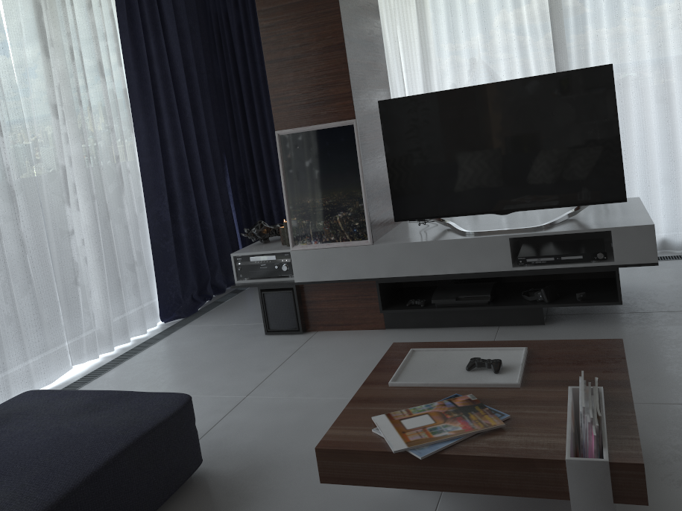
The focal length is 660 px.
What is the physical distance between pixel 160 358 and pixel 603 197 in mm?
2603

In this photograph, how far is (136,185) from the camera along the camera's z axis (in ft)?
14.6

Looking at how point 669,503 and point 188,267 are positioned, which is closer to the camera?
point 669,503

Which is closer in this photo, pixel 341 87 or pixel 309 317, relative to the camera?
pixel 341 87

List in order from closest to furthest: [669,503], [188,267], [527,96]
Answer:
1. [669,503]
2. [527,96]
3. [188,267]

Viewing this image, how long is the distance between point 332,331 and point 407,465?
221 centimetres

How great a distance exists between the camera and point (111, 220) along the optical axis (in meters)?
4.23

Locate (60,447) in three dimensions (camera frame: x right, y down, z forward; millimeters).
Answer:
(-872, 594, 2102)

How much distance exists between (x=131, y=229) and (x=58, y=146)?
786mm

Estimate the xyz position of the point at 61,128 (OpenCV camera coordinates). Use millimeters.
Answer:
(-1648, -746, 3798)

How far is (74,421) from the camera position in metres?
2.31

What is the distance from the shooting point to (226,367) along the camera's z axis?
3.57 meters

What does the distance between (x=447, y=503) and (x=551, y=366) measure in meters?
0.53

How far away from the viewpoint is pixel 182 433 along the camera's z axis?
236 cm

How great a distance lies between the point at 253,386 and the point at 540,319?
151 centimetres

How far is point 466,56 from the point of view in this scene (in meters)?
4.77

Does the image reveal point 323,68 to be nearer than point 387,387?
No

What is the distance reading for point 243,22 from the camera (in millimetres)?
5130

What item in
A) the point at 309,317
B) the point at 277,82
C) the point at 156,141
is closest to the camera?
the point at 277,82

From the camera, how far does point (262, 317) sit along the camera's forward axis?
401cm

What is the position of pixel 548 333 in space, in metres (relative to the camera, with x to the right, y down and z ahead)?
(1.05, 0.39, 3.39)

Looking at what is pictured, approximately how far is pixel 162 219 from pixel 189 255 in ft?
1.50

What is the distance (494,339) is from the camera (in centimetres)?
342
